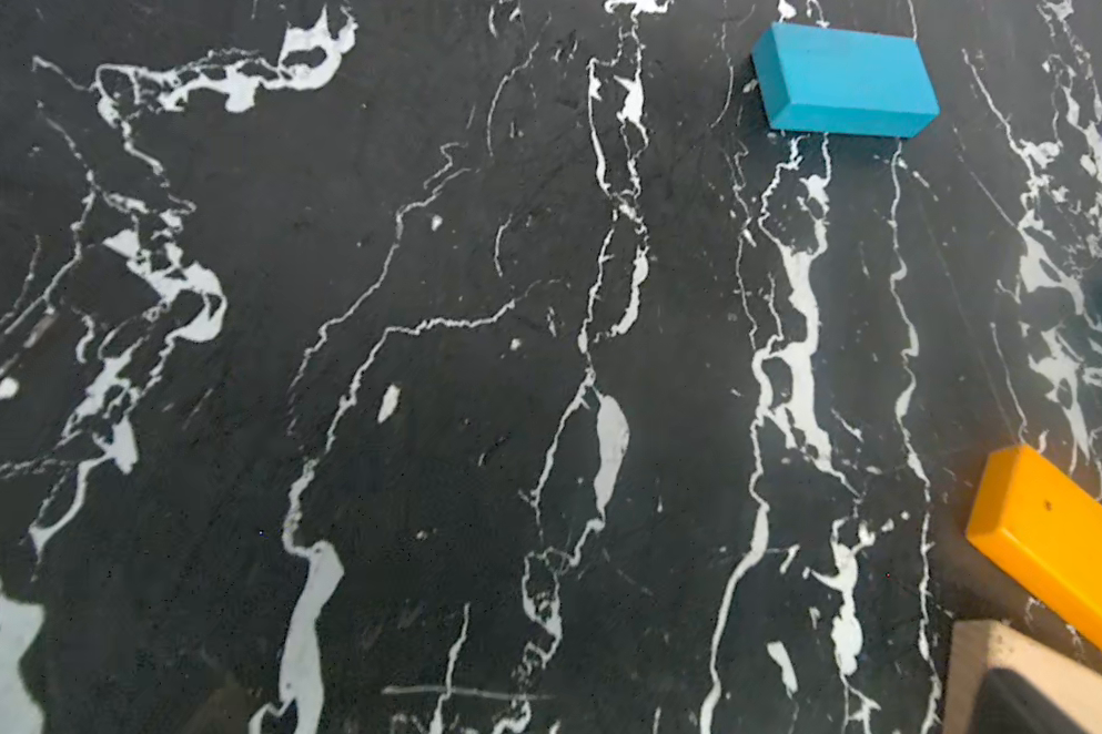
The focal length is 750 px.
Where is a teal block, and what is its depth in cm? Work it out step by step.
Location: (843, 81)
Edges: (842, 132), (848, 31)
Apparent size = √((848 − 842)² + (132 − 31)²) = 101 px
Physical size ≈ 3.2 cm
Distance = focal length × physical size ÷ apparent size = 750 × 3.2 ÷ 101 = 23.8 cm
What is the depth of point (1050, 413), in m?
0.235
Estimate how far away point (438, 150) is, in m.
0.201
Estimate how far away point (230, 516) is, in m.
0.154
